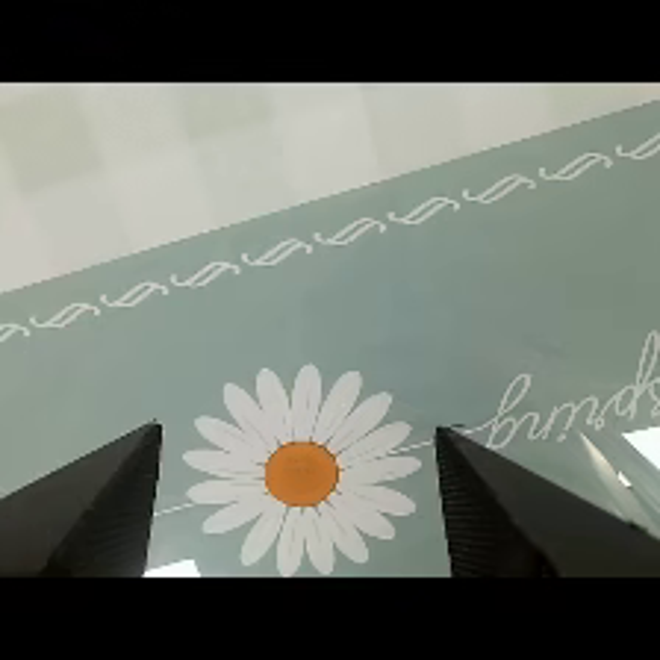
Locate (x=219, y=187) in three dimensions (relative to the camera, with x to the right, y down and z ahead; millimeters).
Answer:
(-40, -70, 318)

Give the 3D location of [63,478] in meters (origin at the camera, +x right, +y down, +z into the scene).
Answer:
(-0.032, 0.018, 0.094)

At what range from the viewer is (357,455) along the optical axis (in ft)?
1.166

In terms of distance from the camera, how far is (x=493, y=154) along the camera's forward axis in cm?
31.7

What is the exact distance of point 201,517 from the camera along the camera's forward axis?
1.190 feet

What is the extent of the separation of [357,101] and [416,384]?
0.443ft

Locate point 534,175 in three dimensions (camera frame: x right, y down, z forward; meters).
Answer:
(0.103, -0.075, 0.320)

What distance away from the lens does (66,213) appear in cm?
32.0

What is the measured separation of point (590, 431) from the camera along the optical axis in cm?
35.7

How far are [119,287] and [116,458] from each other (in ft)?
0.786

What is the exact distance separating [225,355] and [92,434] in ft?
0.254

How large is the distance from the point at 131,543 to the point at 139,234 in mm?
237

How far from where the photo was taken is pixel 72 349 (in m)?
0.336

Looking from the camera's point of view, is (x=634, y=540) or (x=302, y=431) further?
(x=302, y=431)

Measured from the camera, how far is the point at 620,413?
13.94 inches

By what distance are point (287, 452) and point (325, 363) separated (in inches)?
1.97

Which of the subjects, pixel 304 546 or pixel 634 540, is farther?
pixel 304 546

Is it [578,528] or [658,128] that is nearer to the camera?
[578,528]

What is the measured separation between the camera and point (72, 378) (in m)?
0.339

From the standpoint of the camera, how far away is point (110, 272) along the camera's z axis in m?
0.327

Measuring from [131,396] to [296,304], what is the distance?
3.61 inches
